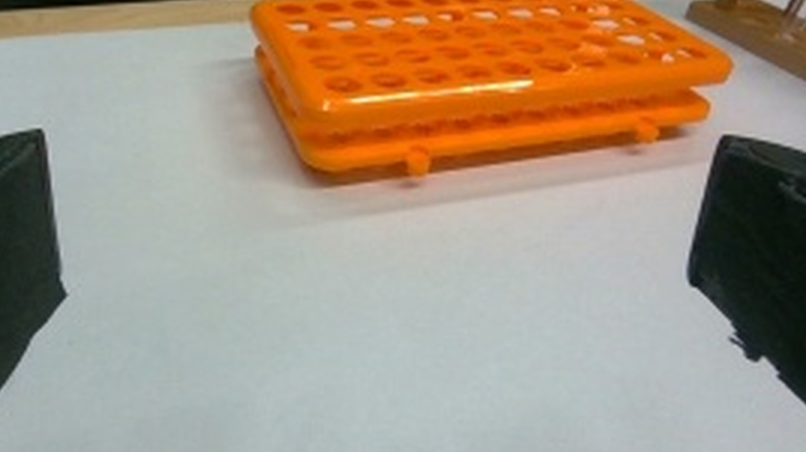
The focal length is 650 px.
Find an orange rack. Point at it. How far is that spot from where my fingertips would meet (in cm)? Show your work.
Where the fingertips would meet: at (367, 175), depth ≈ 11.4 cm
Orange rack: at (480, 67), depth ≈ 32.5 cm
Forward = object depth - fingertip depth = 32.5 - 11.4 = 21.1 cm
Right of the fingertips ≈ 7.5 cm
Down from the fingertips ≈ -4.0 cm
Distance = √(forward² + right² + down²) = √(21.1² + 7.5² + (-4.0)²) = 22.7 cm
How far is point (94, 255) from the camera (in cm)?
26.6
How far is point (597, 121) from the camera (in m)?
0.34
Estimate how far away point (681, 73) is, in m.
0.34
